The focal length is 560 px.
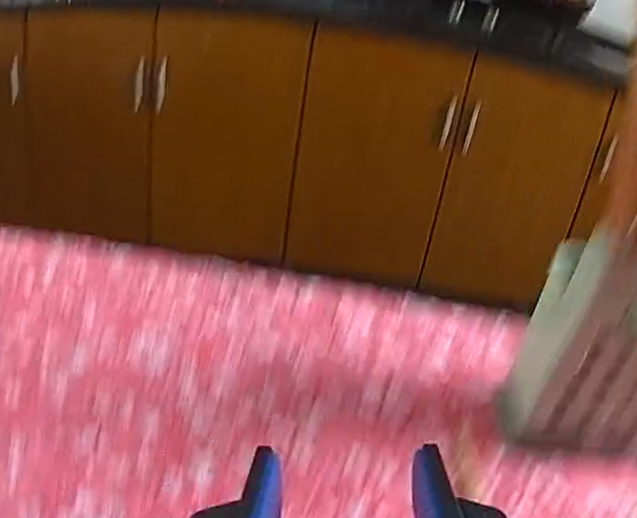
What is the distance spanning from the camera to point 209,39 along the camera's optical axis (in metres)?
1.239

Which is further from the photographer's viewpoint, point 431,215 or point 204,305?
point 431,215

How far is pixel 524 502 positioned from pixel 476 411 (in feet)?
0.230

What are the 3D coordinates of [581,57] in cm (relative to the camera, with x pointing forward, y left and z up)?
(131.4, -68.8, 55.9)

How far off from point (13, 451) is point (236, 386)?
0.133 meters

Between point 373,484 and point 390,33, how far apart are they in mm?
1147

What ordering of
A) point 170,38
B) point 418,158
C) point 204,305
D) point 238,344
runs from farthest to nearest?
point 418,158 > point 170,38 > point 204,305 > point 238,344

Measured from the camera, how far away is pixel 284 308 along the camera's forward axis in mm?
385

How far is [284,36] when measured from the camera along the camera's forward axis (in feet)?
4.037

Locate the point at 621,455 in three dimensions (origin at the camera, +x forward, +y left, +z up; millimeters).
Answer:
(287, -183, -115)

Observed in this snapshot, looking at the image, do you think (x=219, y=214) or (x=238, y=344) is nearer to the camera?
(x=238, y=344)

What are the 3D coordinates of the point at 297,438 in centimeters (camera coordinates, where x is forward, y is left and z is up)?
(28.5, 1.2, -9.4)

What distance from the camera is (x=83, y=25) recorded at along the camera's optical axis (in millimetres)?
1226

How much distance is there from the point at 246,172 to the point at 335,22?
0.438m

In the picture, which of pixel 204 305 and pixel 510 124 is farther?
pixel 510 124

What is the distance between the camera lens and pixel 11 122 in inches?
53.57

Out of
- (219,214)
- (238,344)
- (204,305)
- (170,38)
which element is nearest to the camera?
(238,344)

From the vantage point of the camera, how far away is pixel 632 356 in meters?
0.249

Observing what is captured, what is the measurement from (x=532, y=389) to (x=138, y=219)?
1373 millimetres

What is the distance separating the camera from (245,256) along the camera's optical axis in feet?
5.036

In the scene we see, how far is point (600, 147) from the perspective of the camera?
1290 mm

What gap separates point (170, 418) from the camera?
0.933 feet

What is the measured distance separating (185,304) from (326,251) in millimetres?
1144
